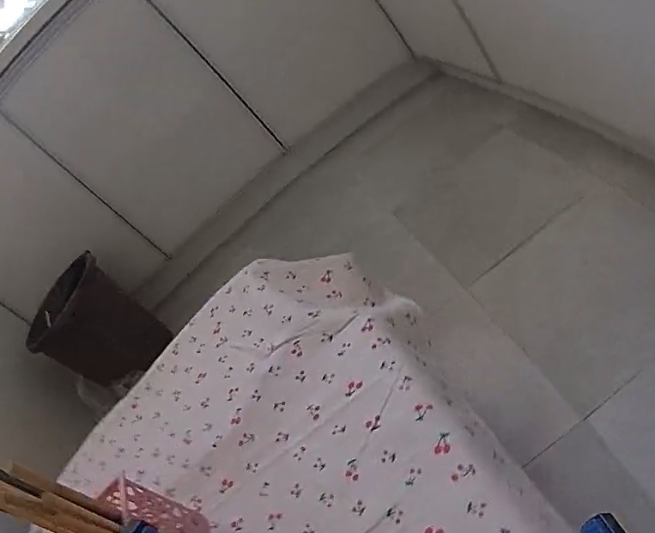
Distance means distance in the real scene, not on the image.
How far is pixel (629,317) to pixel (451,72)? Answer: 84.3 centimetres.
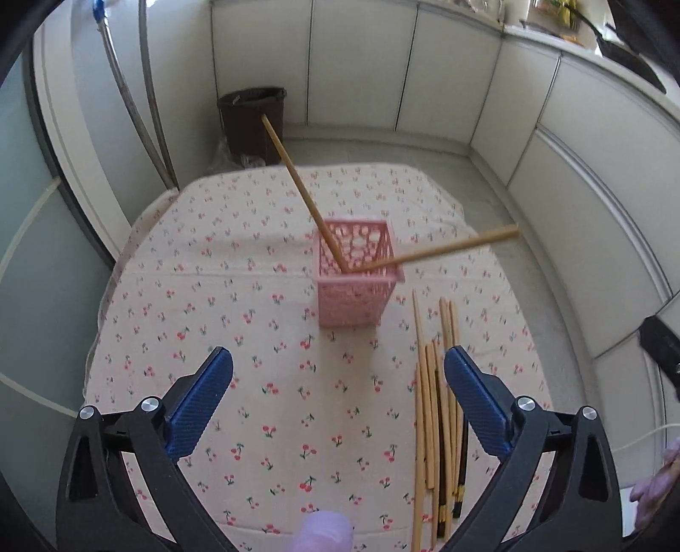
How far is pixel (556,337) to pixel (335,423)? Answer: 76.2 centimetres.
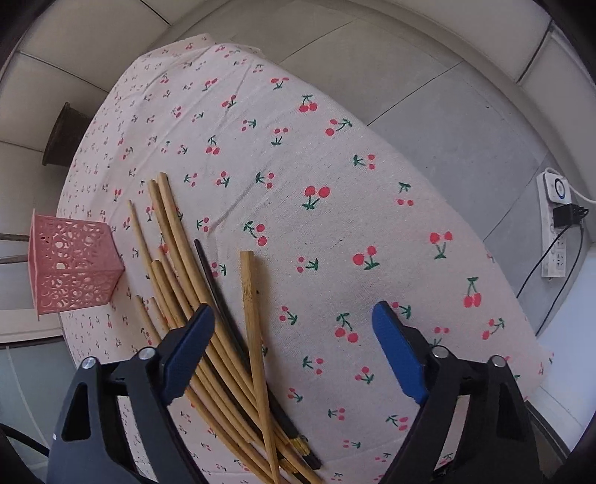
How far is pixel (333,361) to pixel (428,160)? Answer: 37.5 centimetres.
